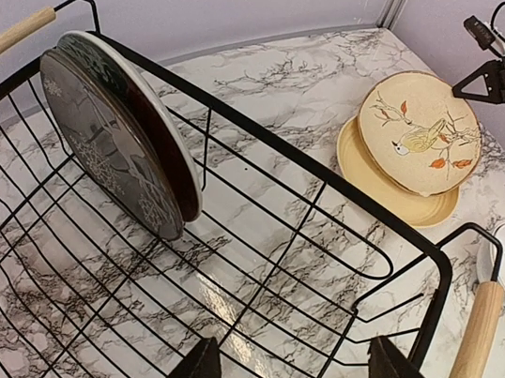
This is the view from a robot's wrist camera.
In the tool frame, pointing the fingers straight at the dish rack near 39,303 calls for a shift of 28.2cm to the left and 13.6cm down.
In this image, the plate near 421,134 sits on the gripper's right.
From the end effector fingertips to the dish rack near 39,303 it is 33.6cm.
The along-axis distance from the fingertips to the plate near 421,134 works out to 37.8cm.
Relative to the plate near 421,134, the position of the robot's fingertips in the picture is lower.
